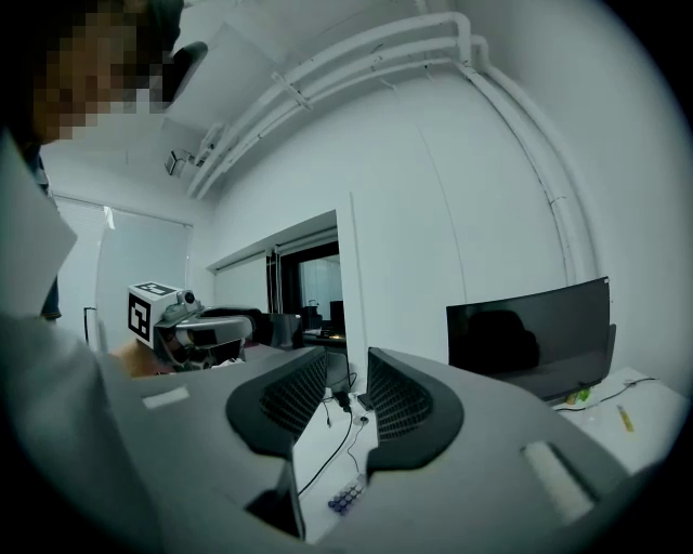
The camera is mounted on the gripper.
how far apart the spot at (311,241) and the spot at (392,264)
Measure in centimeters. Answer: Around 68.6 centimeters.
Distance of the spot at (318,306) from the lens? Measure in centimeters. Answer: Estimated at 113.8 centimeters.
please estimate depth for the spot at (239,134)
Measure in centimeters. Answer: Somewhere near 119.3 centimeters.
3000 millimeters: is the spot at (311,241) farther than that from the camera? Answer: no
